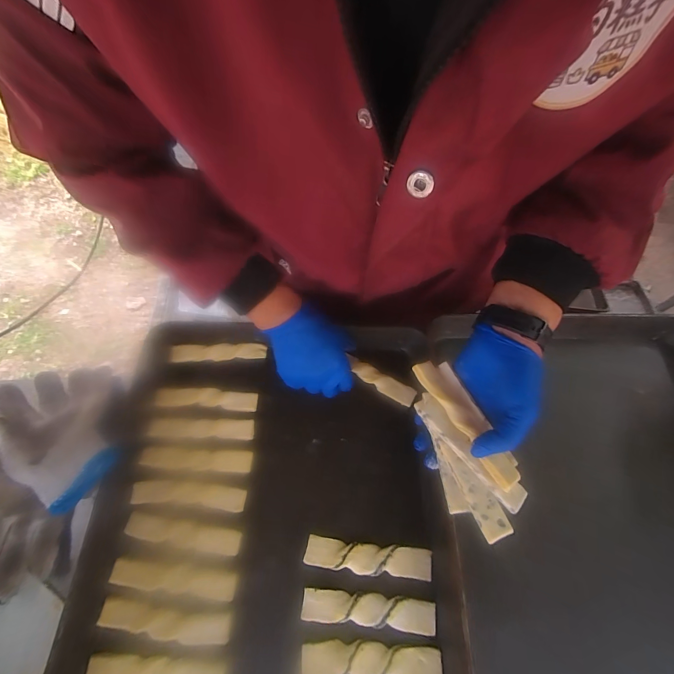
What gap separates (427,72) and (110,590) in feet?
1.76

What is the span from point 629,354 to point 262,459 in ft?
1.79

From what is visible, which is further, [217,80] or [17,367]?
[17,367]

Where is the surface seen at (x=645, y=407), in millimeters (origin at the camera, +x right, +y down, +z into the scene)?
(423, 96, 455)

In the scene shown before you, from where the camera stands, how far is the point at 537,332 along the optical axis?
29.2 centimetres

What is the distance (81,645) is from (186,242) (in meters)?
0.42

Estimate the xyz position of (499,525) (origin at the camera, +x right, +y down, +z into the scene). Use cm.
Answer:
(14.4, 16.8, 29.5)

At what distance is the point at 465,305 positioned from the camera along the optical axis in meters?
0.56

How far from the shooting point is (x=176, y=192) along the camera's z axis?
314 millimetres

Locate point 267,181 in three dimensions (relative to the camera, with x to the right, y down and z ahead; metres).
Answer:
(-0.047, -0.104, 0.222)

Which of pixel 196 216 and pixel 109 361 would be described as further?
pixel 109 361

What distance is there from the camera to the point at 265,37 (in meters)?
0.16

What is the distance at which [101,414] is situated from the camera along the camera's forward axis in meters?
0.42

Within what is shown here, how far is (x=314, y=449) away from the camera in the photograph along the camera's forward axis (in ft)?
1.44

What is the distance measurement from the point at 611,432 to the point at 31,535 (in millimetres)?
743

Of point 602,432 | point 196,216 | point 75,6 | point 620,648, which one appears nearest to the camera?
point 75,6

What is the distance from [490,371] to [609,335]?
0.34m

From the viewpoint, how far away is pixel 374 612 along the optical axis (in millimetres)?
353

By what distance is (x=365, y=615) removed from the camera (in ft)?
1.15

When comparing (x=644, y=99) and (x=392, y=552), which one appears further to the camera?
(x=392, y=552)

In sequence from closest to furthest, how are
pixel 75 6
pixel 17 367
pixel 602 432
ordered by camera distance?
pixel 75 6
pixel 602 432
pixel 17 367

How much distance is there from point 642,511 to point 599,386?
166mm

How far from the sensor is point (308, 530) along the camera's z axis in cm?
39.2
